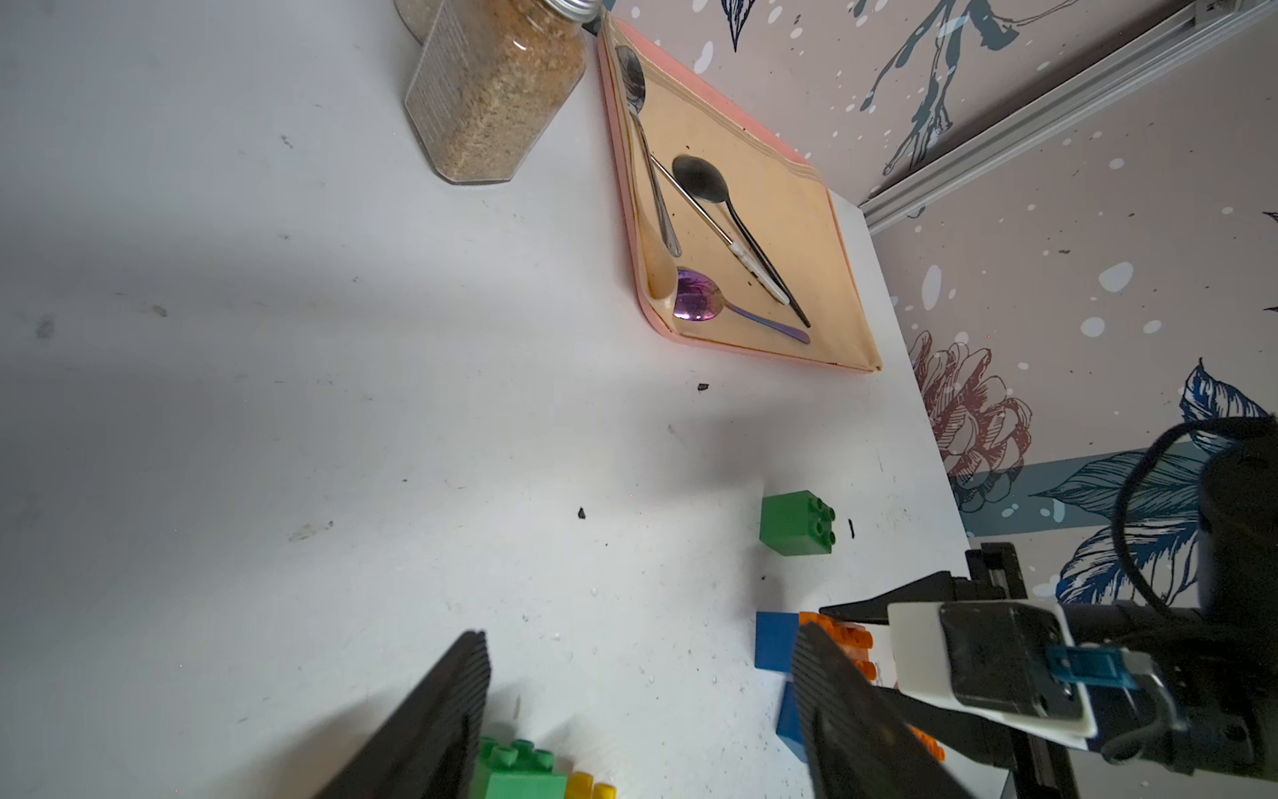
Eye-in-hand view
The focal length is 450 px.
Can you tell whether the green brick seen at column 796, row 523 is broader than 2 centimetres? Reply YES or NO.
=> YES
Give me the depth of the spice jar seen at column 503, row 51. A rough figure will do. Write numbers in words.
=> eighteen centimetres
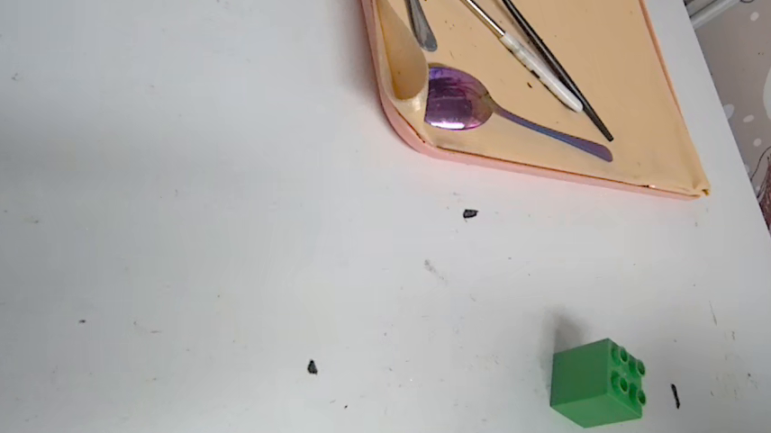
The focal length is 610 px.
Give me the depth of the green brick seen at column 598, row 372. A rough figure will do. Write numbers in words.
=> thirty-three centimetres
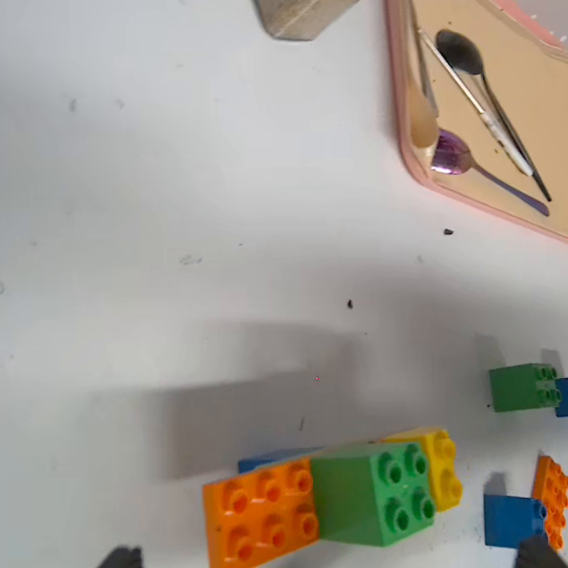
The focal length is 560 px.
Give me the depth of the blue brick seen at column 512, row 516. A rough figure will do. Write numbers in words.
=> forty centimetres
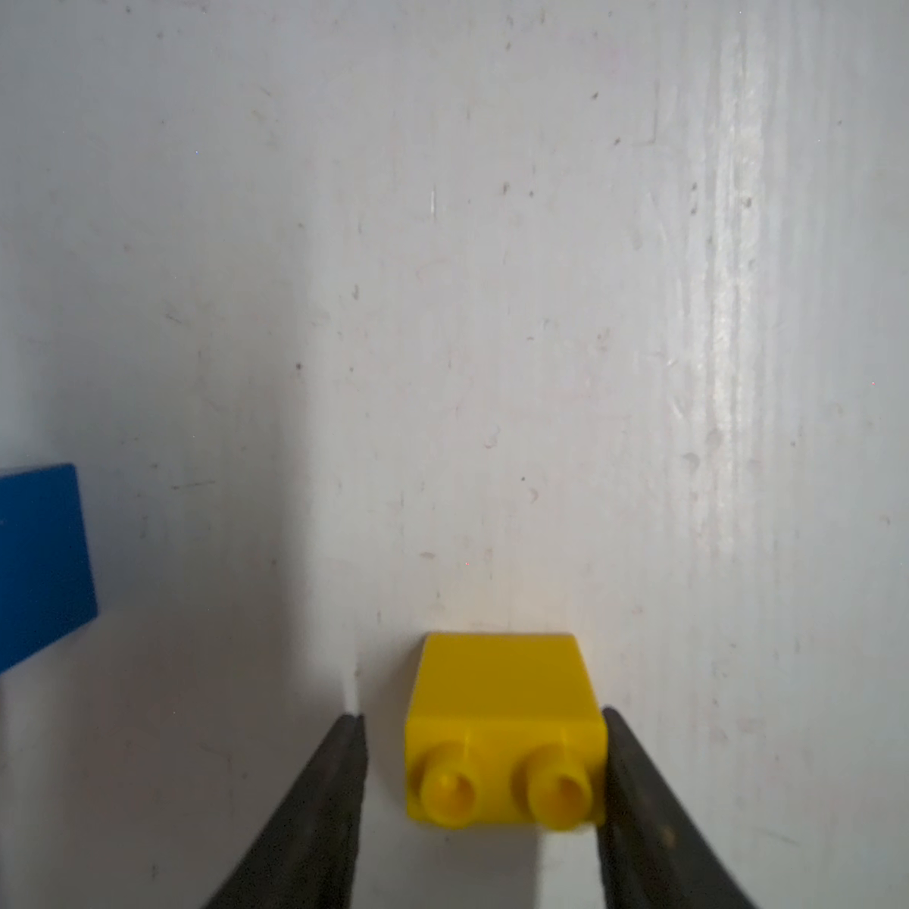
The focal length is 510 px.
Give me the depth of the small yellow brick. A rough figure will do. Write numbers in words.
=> eight centimetres
